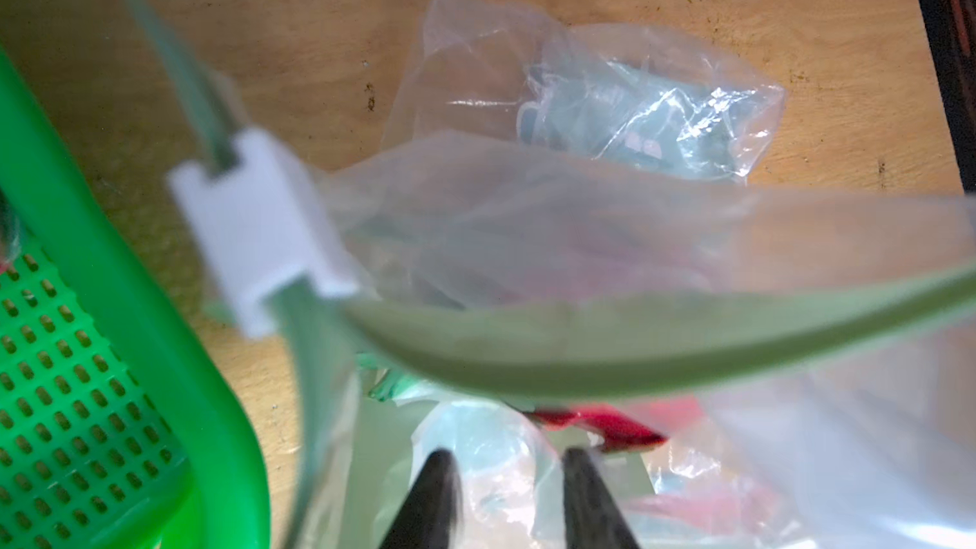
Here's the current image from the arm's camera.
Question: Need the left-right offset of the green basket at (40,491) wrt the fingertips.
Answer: Probably 180 millimeters left.

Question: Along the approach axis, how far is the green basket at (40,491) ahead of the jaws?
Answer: About 44 millimeters.

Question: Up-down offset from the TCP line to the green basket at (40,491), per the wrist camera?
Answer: 75 millimeters down.

